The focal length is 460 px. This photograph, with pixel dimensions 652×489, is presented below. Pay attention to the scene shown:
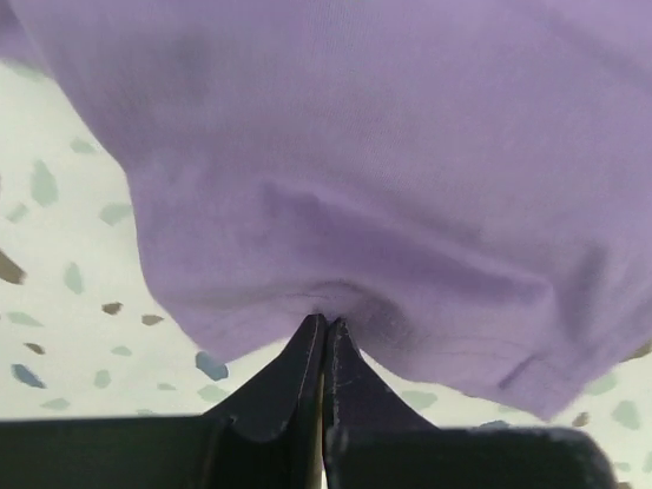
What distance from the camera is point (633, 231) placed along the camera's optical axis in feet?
0.464

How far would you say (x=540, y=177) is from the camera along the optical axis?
140 mm

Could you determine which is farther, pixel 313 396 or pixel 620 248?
pixel 620 248

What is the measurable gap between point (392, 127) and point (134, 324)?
0.130 meters

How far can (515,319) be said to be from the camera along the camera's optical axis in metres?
0.156

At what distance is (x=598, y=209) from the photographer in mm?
141

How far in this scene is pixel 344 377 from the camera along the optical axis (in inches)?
3.65

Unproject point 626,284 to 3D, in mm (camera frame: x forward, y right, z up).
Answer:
(148, 102, -14)

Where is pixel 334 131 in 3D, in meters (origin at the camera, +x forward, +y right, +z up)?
(0.141, 0.003, 0.035)

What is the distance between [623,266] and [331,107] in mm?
109

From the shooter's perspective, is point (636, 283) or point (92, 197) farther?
point (92, 197)

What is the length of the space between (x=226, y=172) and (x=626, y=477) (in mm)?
210

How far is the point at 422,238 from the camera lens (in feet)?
0.500

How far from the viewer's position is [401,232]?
15.2 cm

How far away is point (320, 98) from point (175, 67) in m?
0.044

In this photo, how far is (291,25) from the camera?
131 mm

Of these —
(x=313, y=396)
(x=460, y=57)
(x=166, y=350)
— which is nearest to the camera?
(x=313, y=396)

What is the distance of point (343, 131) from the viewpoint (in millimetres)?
141

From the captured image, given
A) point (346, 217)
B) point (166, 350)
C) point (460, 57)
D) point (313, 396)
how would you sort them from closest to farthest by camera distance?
point (313, 396), point (460, 57), point (346, 217), point (166, 350)

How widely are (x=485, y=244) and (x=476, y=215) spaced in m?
0.011

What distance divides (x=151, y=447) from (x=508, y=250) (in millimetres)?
140

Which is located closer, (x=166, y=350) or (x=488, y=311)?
(x=488, y=311)

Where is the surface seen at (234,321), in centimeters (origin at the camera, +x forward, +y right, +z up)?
(17.5, -3.4, -2.9)
